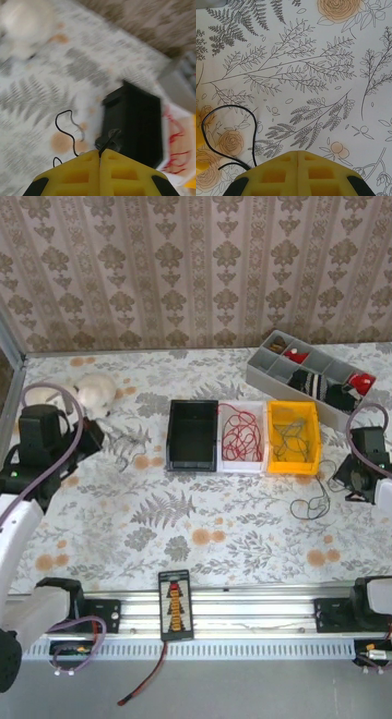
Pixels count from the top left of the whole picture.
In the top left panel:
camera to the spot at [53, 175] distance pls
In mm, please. about 66 millimetres
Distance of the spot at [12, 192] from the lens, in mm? about 243 millimetres
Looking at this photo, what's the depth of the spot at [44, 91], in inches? about 12.8 inches
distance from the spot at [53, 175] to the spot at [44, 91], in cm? about 27.6 centimetres
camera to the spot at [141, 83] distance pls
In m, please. about 0.498 metres
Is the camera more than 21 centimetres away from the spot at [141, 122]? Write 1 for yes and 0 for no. 1
